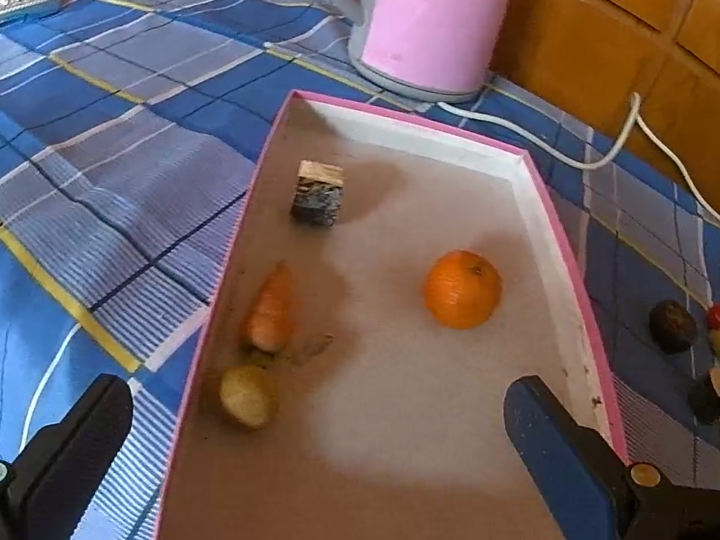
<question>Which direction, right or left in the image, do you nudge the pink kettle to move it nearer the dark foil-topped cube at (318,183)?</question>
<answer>left</answer>
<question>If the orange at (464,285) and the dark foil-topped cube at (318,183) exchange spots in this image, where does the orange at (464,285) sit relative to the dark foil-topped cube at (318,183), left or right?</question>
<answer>left</answer>
